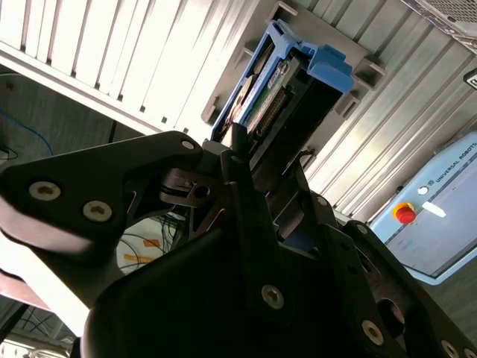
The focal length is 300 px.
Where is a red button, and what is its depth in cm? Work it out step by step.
Pixel: (405, 214)
Edges: (399, 209), (412, 222)
Size in pixels = √((412 - 399)² + (222 - 209)²) = 18 px
True size ≈ 3.1 cm
Depth = focal length · true size / size in pixels = 300 · 3.1 / 18 = 51.7 cm
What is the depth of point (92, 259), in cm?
6.8
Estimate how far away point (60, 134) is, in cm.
146.3
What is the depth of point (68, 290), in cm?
6.4
